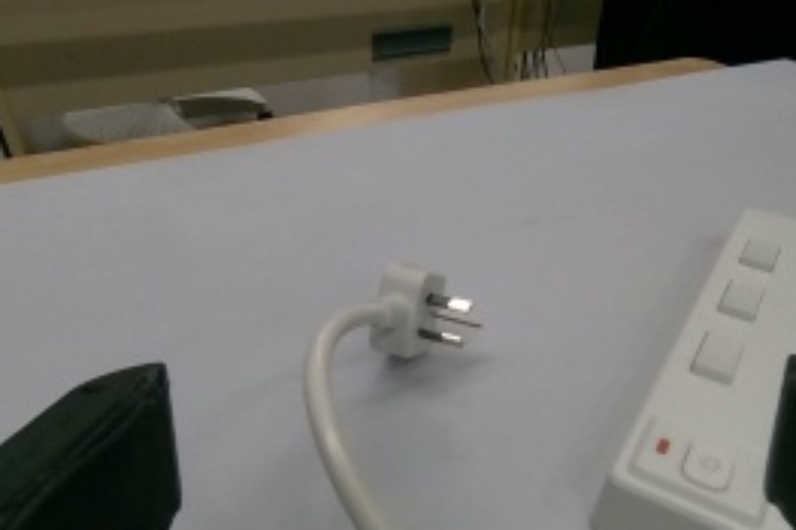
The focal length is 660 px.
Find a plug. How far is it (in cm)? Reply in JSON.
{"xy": [422, 307], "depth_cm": 24.9}
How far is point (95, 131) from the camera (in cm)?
163.9
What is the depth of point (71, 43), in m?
1.208
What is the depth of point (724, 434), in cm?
20.8
